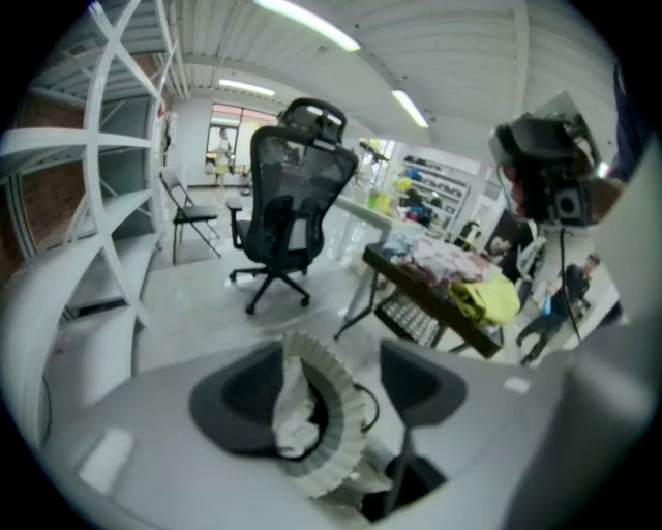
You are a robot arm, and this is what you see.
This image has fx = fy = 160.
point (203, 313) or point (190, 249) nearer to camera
Point (203, 313)
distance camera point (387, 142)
3.76 m
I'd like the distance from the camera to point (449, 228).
3.14 m
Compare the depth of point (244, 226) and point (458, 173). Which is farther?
Point (458, 173)
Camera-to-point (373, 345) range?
0.96 m
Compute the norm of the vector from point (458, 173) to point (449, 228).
1.37 m
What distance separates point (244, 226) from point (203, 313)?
0.63 m
